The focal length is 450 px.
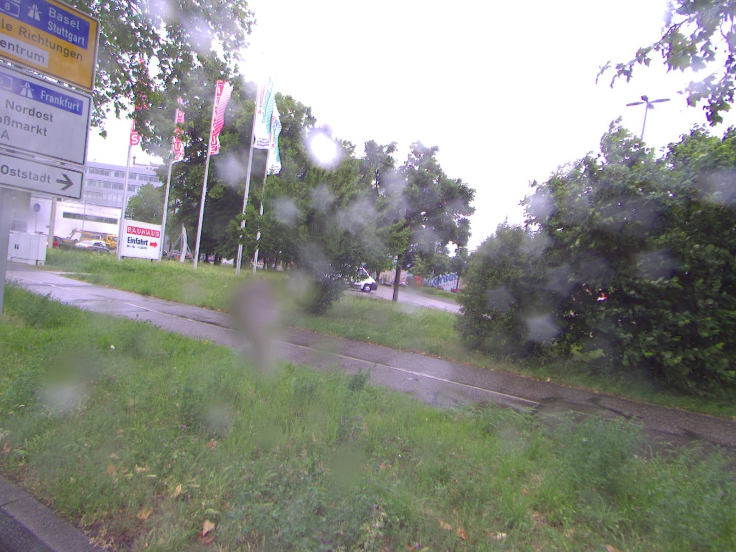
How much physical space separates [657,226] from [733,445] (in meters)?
3.84

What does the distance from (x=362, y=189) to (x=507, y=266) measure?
16.8ft

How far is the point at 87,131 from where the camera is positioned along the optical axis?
24.3 feet

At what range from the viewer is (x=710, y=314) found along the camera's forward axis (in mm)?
7382

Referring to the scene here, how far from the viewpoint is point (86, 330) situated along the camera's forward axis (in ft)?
21.6

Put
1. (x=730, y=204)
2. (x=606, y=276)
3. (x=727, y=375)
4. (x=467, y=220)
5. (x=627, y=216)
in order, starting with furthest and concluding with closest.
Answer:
(x=467, y=220) > (x=606, y=276) > (x=627, y=216) > (x=730, y=204) > (x=727, y=375)

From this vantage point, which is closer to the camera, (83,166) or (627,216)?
(83,166)

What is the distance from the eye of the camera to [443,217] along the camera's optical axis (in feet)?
61.3

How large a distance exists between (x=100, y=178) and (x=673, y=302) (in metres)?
10.0

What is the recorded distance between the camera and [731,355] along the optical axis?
7.71 m

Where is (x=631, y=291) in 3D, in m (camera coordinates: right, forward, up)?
(4.56, 8.05, -0.27)

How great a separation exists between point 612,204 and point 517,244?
7.57ft

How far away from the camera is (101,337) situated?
6319mm

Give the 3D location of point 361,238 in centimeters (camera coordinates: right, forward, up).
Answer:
(-18, 1263, 101)

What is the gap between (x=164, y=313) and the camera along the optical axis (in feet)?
35.6

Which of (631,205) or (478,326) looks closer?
(631,205)

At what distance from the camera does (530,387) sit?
7.62 metres

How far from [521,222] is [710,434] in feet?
19.3

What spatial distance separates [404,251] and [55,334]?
32.0 feet

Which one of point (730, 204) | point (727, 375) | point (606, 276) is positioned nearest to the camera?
point (727, 375)

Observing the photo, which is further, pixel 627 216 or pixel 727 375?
pixel 627 216

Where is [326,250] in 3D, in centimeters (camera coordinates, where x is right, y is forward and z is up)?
(-113, 1215, 66)

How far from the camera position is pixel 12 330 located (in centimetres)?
607
